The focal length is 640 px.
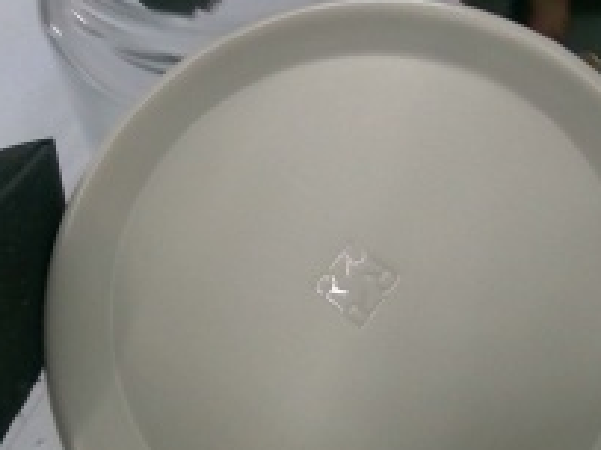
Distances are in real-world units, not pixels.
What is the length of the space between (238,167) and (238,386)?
0.028 metres

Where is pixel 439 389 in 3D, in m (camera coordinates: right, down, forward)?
(0.016, 0.019, 0.074)

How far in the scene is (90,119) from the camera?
0.287 metres

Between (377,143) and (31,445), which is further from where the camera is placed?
(31,445)

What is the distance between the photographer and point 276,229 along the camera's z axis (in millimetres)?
81

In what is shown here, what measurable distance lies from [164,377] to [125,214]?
2.2cm

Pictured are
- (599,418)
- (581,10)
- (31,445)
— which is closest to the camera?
(599,418)

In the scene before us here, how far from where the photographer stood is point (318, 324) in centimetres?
7.8

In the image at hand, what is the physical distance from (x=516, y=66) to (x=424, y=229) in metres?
0.023

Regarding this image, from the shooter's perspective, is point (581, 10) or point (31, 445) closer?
point (581, 10)

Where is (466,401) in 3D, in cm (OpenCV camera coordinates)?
(1.9, 2.0, 7.3)

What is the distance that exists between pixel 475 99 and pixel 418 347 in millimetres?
32

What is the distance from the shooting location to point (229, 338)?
0.079 meters

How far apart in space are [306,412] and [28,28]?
0.995 ft

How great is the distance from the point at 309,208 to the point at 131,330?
27 mm

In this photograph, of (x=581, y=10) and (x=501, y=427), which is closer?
(x=501, y=427)

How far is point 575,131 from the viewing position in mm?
78

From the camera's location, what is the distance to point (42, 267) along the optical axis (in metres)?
0.086

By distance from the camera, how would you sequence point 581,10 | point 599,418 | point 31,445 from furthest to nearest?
point 31,445, point 581,10, point 599,418

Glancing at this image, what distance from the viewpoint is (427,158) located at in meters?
0.080

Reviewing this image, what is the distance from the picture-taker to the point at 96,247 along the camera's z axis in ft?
0.277

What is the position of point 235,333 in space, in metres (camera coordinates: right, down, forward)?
(-0.008, 0.013, 0.079)

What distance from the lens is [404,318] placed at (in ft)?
0.250
